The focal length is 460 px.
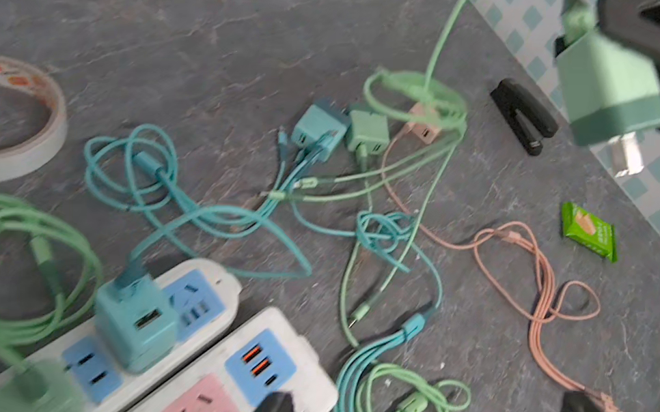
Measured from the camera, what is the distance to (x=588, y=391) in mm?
411

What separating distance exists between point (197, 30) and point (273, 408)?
17.83 inches

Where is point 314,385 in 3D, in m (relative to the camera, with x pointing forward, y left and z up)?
(0.320, 0.006, -0.109)

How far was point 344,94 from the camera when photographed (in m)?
0.50

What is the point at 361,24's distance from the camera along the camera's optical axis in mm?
578

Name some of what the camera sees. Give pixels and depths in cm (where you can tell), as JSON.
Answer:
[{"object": "seated mint plug", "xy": [21, 402], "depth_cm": 24.2}, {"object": "table", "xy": [186, 33], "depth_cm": 47.4}, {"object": "loose teal plug", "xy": [319, 124], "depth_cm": 43.9}, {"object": "seated teal plug", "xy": [134, 322], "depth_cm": 27.0}, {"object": "loose salmon plug", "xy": [421, 129]}, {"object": "loose mint plug", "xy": [370, 132], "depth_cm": 45.6}]

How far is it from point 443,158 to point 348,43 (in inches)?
7.02

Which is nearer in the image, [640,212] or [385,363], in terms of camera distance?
[385,363]

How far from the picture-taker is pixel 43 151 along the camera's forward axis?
1.189 ft

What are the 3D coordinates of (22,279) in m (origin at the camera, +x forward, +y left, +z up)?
(0.335, 0.185, -0.040)

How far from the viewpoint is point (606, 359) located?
44.1cm

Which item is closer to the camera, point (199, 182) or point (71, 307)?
point (71, 307)

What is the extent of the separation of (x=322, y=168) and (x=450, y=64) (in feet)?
0.91

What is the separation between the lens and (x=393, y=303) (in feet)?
1.31

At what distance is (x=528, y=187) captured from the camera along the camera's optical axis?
532mm

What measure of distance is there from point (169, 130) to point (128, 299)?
181mm

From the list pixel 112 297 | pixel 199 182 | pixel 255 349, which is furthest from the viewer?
pixel 199 182

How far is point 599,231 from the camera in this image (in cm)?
51.1
